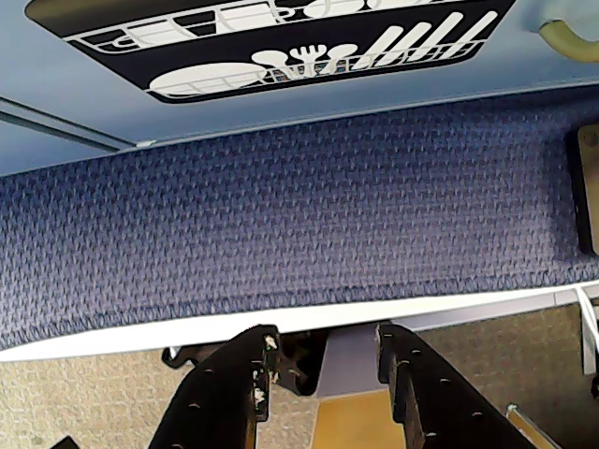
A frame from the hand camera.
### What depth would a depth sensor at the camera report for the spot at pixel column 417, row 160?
Approximately 0.246 m

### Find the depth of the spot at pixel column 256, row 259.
Approximately 0.251 m

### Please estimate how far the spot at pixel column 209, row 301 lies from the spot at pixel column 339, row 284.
Approximately 0.054 m

